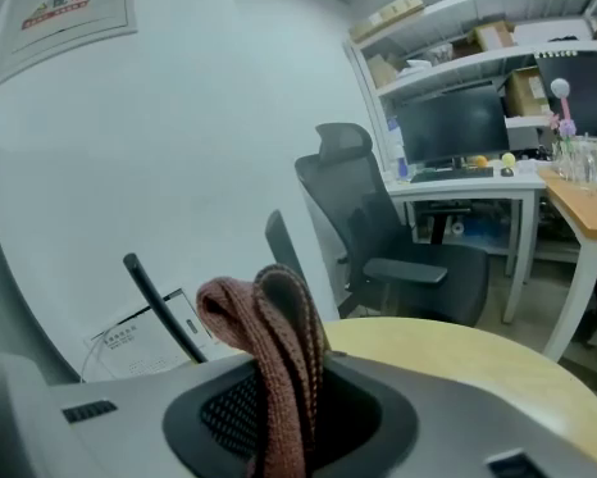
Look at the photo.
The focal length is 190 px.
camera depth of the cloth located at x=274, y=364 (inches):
3
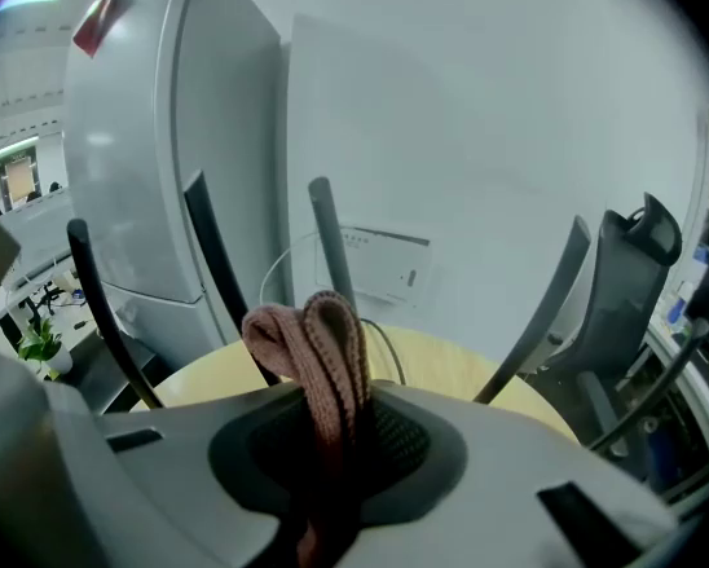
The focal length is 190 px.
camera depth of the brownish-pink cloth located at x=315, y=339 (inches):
3
